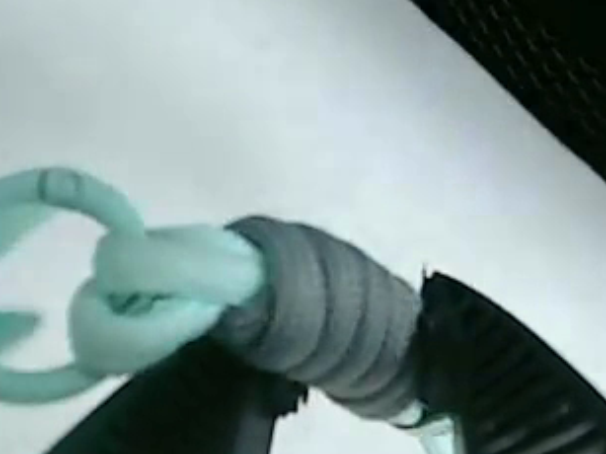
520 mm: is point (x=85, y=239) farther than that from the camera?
No
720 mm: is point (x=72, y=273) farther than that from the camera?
No
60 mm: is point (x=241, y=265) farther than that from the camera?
Yes
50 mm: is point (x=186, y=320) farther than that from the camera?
Yes
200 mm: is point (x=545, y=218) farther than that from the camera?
Yes
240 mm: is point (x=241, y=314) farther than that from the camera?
No
